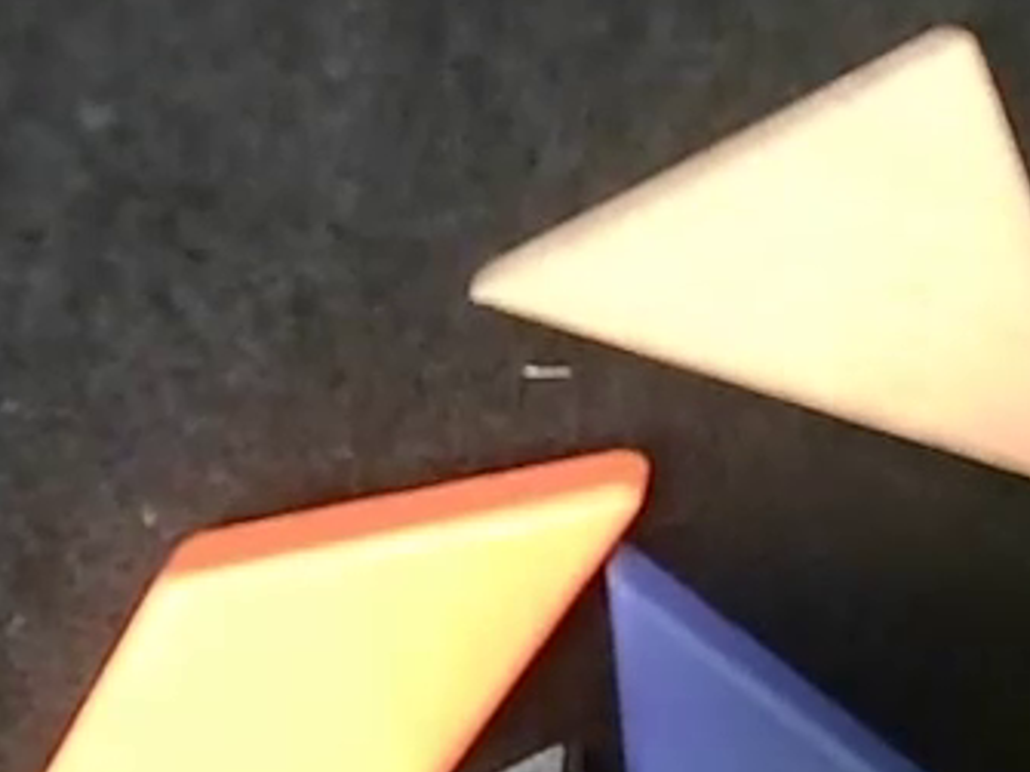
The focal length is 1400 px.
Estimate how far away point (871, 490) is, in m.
0.104
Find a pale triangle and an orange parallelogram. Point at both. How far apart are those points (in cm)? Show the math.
Pale triangle: pixel (856, 275), depth ≈ 9.0 cm
Orange parallelogram: pixel (290, 736), depth ≈ 10.1 cm
Difference in the image plane ≈ 5.0 cm
Depth difference = 10.1 - 9.0 = 1.1 cm
Total distance = √(difference in the image plane² + depth difference²) = √(5.0² + 1.1²) = 5.1 cm
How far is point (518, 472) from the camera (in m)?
0.100
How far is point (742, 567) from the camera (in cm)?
10.7
